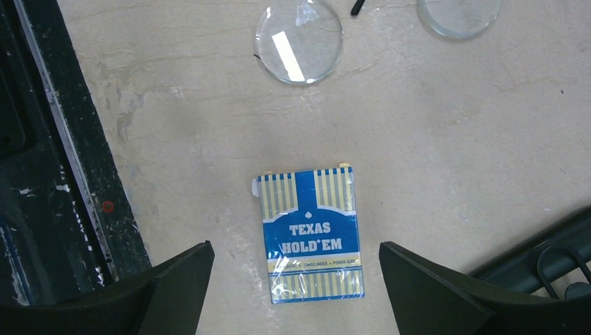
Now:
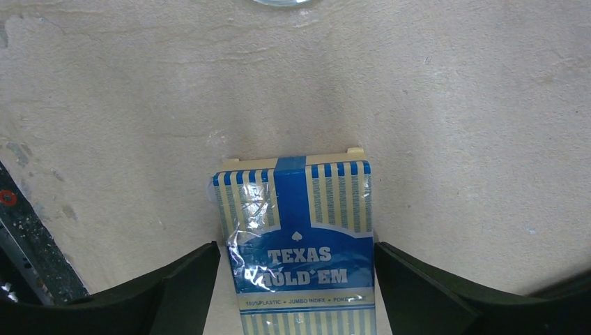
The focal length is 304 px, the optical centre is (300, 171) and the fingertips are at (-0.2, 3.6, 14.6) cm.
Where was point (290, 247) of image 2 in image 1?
[304, 223]
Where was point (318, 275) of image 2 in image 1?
[322, 243]
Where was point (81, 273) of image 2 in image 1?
[153, 257]
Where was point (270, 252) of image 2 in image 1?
[290, 227]
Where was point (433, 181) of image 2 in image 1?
[395, 185]
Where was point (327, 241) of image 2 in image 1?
[327, 218]
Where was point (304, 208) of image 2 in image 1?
[313, 195]
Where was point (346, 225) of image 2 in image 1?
[339, 206]
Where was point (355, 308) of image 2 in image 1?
[348, 269]
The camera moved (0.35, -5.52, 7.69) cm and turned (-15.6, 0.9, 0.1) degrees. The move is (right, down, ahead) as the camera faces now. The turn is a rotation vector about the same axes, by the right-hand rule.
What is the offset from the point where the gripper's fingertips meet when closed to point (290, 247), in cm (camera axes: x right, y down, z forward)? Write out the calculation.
Same point in image 1: (304, 223)
Lens distortion: small
Without the rotation = (304, 223) rotated by (15.6, -0.9, -0.1) degrees = (299, 140)
Disparity in y = 140 - 247 = -107 px
Pixels from centre = 140 - 171 = -31 px
Depth = (focal length * move down - pixels from centre * move ahead) / disparity = (304 * (-5.52) - (-31) * 7.69) / (-107) = (-1678.08 - (-238.39)) / (-107) = -1439.69 / (-107) = 13.5 cm
Right of the camera = (x - centre x) * depth / focal length = (290 - 300) * 13.5 / 304 = -0.4 cm
Down from the camera = (y - centre y) * depth / focal length = (247 - 171) * 13.5 / 304 = 3.4 cm
From the fingertips = (right, down, depth) - fingertips = (-0.4, 3.4, 13.5) - (-0.2, 3.6, 14.6) = (-0.2, -0.2, -1.1) cm
Between the fingers? yes
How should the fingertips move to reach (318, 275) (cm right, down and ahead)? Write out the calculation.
Same point in image 1: (322, 243)
Lens distortion: small
Without the rotation = (322, 243) rotated by (15.6, -0.9, -0.1) degrees = (317, 159)
Disparity in y = 159 - 275 = -116 px
Pixels from centre = 159 - 171 = -12 px
Depth = (focal length * move down - pixels from centre * move ahead) / disparity = (304 * (-5.52) - (-12) * 7.69) / (-116) = (-1678.08 - (-92.28)) / (-116) = -1585.8 / (-116) = 13.7 cm
Right of the camera = (x - centre x) * depth / focal length = (318 - 300) * 13.7 / 304 = 0.8 cm
Down from the camera = (y - centre y) * depth / focal length = (275 - 171) * 13.7 / 304 = 4.7 cm
From the fingertips = (right, down, depth) - fingertips = (0.8, 4.7, 13.7) - (-0.2, 3.6, 14.6) = (1.0, 1.1, -0.9) cm
Between the fingers? yes
